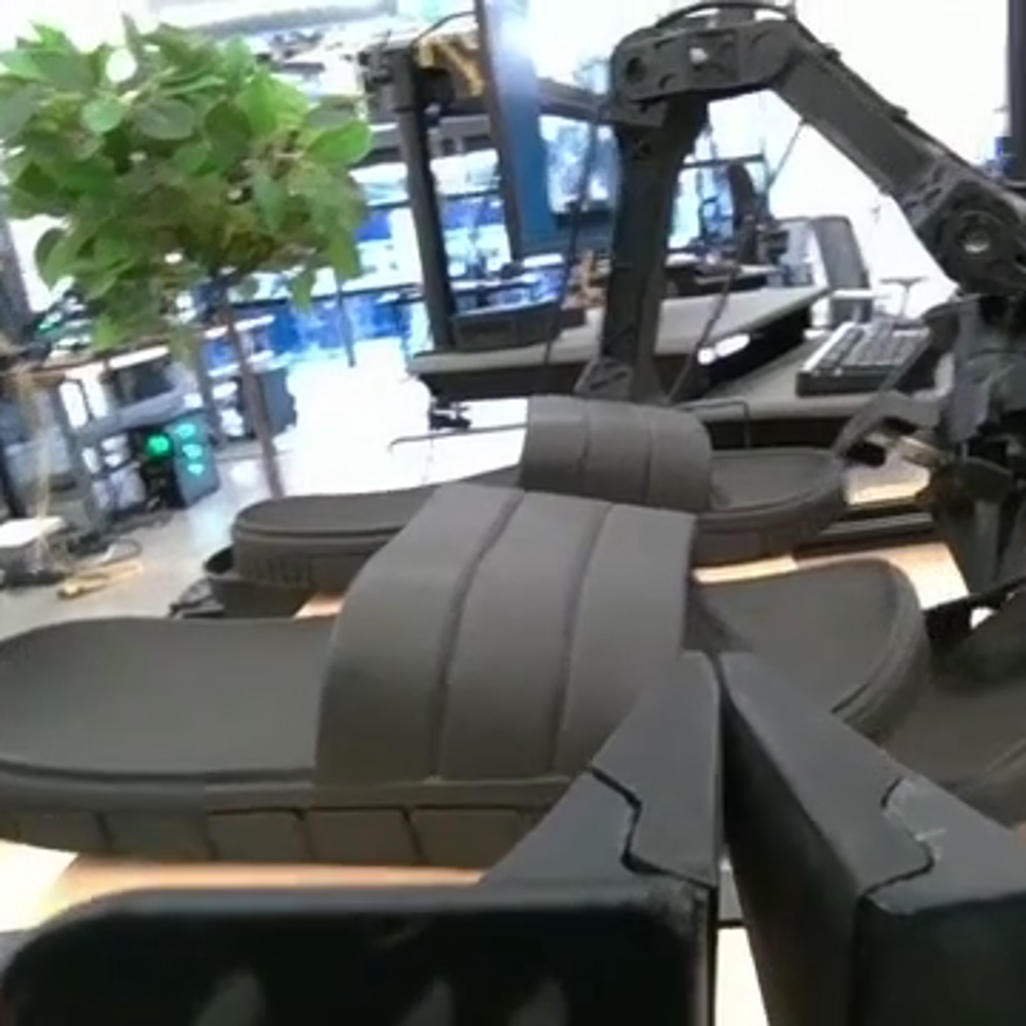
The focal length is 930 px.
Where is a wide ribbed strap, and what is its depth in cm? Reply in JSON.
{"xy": [611, 451], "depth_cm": 36.1}
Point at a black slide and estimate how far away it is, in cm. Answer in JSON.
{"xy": [371, 736], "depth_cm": 18.6}
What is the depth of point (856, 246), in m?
3.612
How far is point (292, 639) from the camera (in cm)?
26.0
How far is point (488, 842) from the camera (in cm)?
18.8
